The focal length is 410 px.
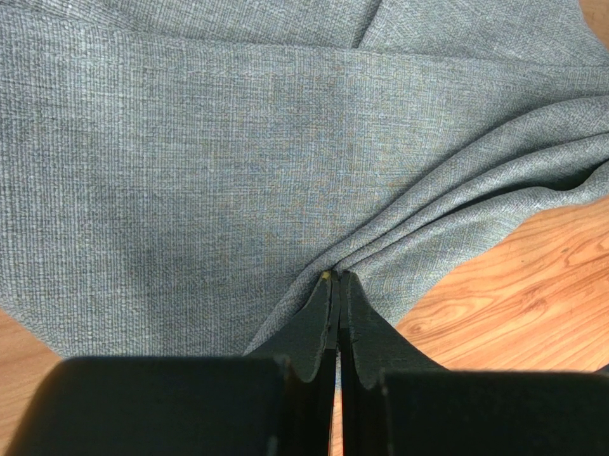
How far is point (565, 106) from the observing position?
15.3 cm

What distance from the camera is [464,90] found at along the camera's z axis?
153 mm

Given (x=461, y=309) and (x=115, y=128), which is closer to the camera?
(x=115, y=128)

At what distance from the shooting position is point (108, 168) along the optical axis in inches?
4.97

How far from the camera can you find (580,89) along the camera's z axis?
6.38 inches

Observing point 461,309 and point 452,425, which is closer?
point 452,425

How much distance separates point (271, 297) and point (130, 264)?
46 mm

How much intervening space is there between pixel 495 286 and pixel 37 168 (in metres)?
0.180

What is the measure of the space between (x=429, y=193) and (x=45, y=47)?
0.127 meters

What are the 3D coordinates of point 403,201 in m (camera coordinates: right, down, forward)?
(0.037, -0.010, 0.150)

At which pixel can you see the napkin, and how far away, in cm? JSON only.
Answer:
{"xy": [216, 142], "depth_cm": 13.3}

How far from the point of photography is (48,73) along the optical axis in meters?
0.118

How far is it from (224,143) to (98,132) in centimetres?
3.5

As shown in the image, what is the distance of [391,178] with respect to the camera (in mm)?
151

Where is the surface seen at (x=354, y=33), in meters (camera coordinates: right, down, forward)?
(0.018, -0.068, 0.143)

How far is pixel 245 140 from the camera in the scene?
5.33 inches

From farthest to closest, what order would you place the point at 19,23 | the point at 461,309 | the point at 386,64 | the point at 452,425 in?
the point at 461,309, the point at 386,64, the point at 19,23, the point at 452,425

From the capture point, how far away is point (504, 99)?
15.8 cm
